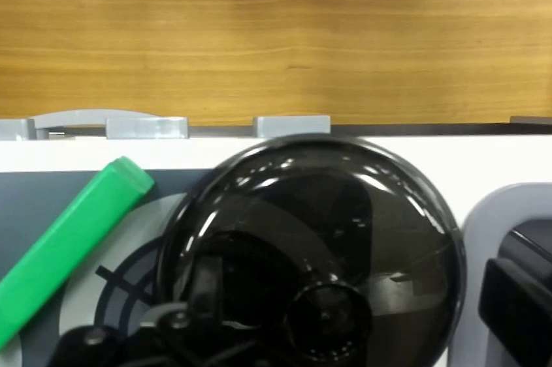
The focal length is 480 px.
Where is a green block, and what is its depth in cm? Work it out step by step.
Location: (43, 271)
Edges: (24, 254), (59, 287)
Size in the image = √((59 - 24)² + (287 - 254)²) = 48 px
Actual size ≈ 1.6 cm
Distance from the camera = focal length × actual size / size in the image = 480 × 1.6 / 48 = 16.0 cm
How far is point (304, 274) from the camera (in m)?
0.181
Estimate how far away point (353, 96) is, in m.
0.698
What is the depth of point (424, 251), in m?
0.182
